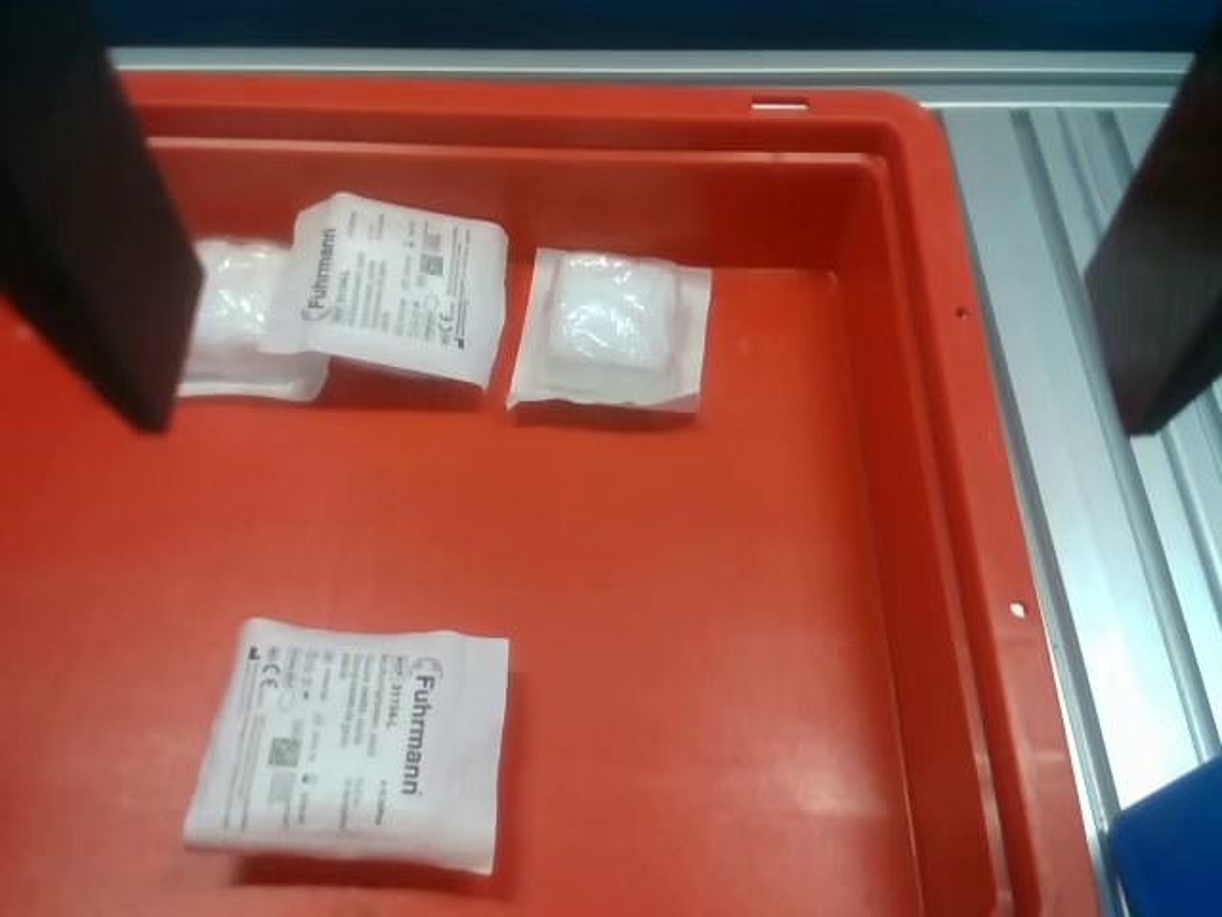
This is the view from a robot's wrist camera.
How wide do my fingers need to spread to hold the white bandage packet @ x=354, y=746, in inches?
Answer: roughly 3 in
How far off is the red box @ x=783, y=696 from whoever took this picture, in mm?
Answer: The depth is 391 mm.
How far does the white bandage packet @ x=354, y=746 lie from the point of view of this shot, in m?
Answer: Roughly 0.35 m from the viewpoint.
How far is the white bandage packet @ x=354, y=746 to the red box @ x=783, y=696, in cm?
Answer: Estimated: 14 cm.
